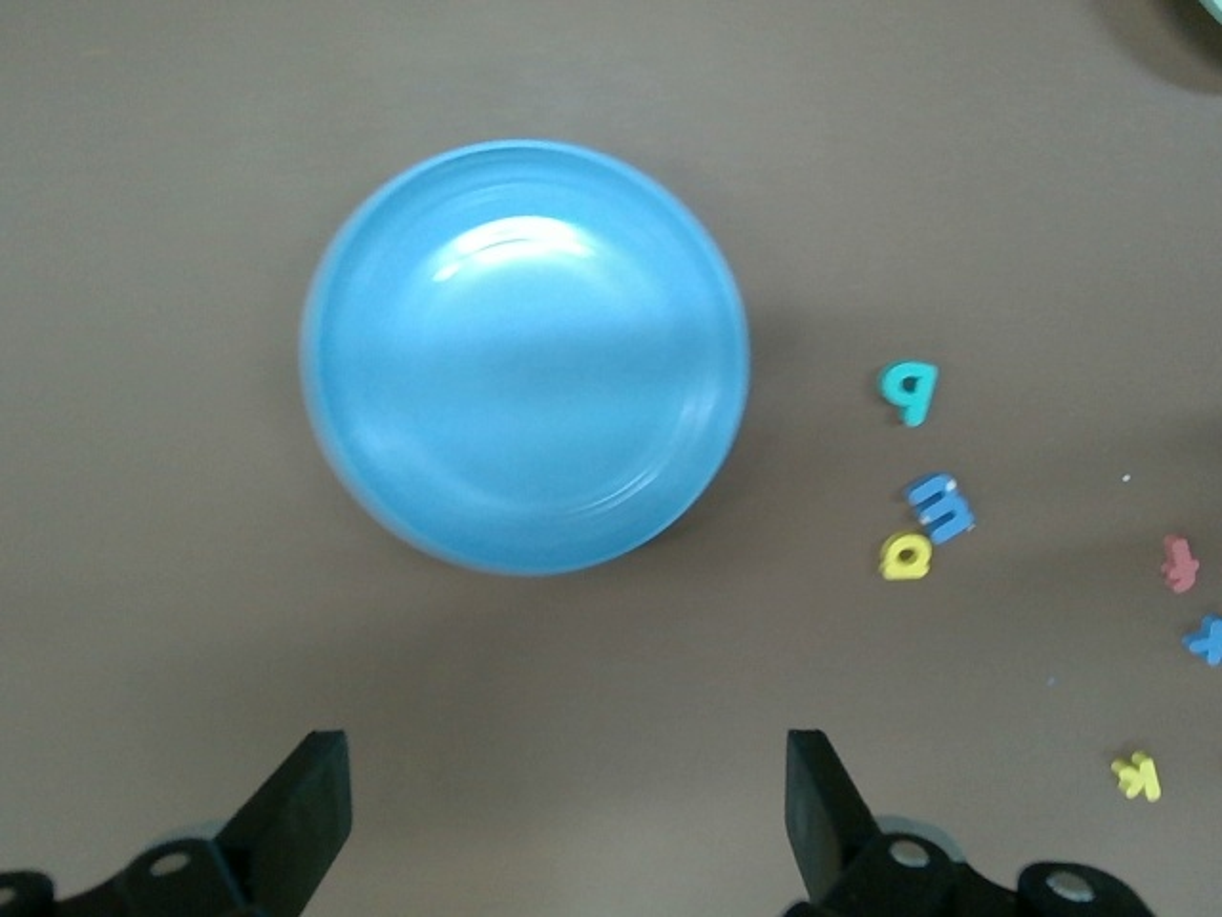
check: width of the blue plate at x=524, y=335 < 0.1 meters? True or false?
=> false
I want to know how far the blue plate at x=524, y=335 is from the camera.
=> 34.7 centimeters from the camera.
